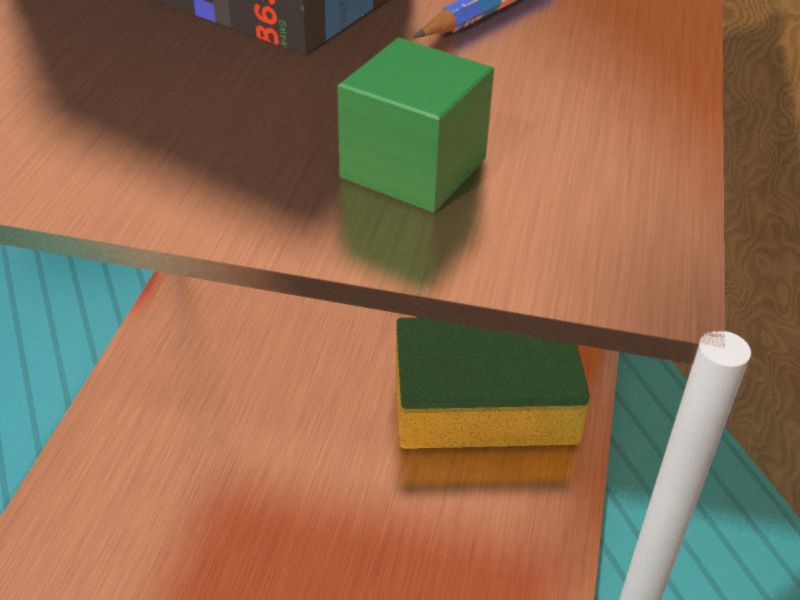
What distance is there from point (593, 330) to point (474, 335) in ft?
0.922

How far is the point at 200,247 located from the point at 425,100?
2.48 inches

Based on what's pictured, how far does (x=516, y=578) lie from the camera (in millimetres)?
444

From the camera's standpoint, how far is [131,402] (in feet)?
1.687

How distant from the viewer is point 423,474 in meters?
0.484

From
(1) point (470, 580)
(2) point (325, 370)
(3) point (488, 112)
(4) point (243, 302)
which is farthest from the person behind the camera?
(4) point (243, 302)

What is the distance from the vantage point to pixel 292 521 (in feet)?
1.520

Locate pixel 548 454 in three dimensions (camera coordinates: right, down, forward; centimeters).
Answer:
(7.3, 7.6, 49.5)

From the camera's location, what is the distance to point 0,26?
12.42 inches

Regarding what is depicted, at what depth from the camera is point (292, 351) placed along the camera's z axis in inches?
21.38

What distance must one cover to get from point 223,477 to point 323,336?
0.344ft

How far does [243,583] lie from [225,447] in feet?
0.252

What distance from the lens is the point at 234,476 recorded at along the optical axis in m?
0.481

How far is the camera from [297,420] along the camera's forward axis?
50.8 cm

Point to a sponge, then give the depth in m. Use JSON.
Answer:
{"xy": [485, 387], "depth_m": 0.478}

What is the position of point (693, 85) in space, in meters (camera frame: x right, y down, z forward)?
(0.086, -0.063, 0.298)

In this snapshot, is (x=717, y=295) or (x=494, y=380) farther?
(x=494, y=380)

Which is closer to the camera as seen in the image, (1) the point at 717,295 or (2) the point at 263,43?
(1) the point at 717,295
